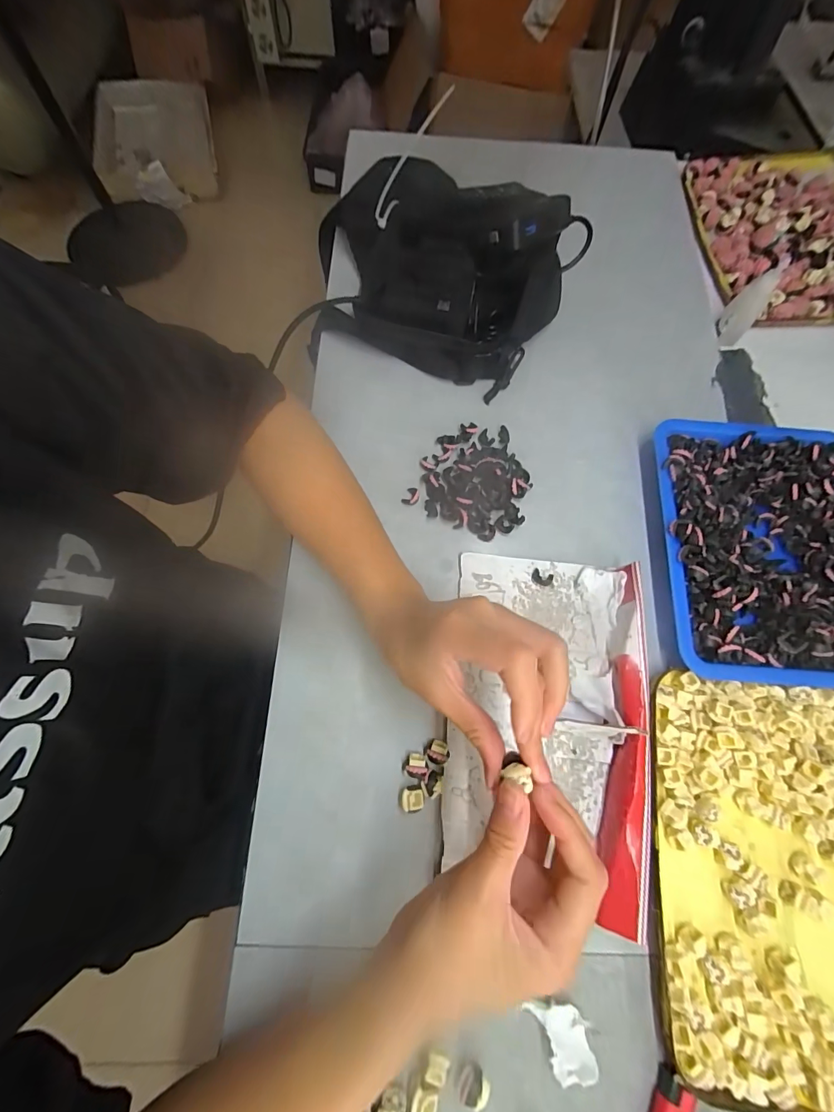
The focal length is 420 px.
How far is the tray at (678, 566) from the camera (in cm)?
33.8
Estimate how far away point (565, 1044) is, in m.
0.242
